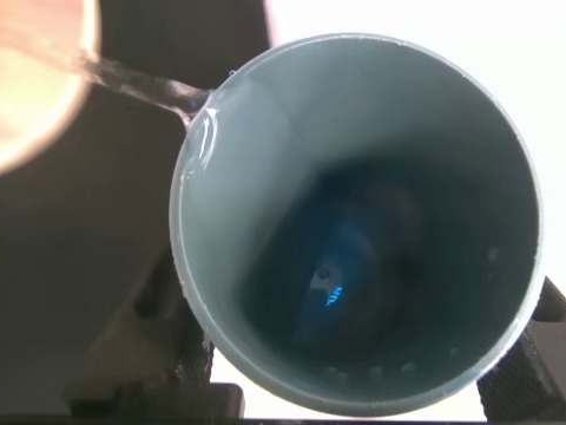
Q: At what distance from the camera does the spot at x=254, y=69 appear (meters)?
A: 0.073
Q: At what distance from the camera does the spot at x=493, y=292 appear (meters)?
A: 0.076
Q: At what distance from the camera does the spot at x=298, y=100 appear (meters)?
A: 0.087
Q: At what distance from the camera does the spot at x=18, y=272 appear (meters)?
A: 0.226
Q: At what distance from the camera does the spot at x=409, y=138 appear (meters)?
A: 0.095
